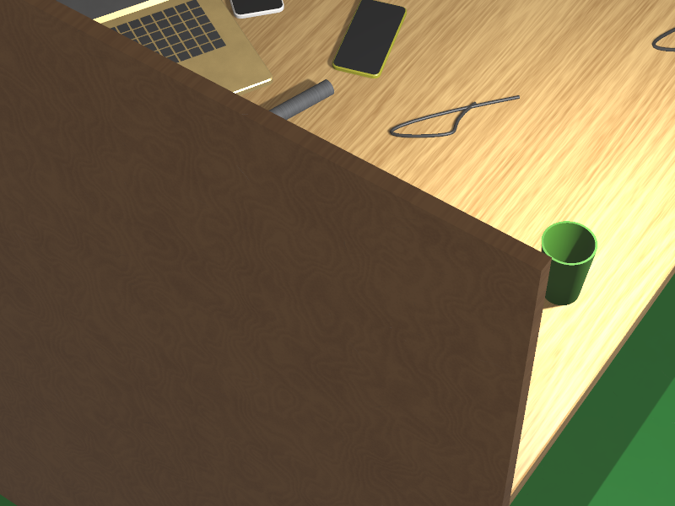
<question>Find the depth of the phone at (x=369, y=38). (Unit: meters) Leave out the unit.</question>
<answer>2.42</answer>
<question>The cup at (x=568, y=260) is less than 4 m from camera, true?</question>
<answer>yes</answer>
<question>As seen in the photo, which lies farther from the camera: the surface at (x=132, y=185) or the surface at (x=226, y=72)?</question>
<answer>surface at (x=226, y=72)</answer>
<question>Which has the lower depth value, the surface at (x=209, y=67) or the surface at (x=56, y=200)?</question>
<answer>surface at (x=56, y=200)</answer>
<question>Given the surface at (x=169, y=56) and the surface at (x=542, y=250), return the one closer to the camera.</question>
<answer>surface at (x=542, y=250)</answer>
<question>the depth at the surface at (x=301, y=107) (meters)? Leave out the unit.</question>
<answer>2.32</answer>
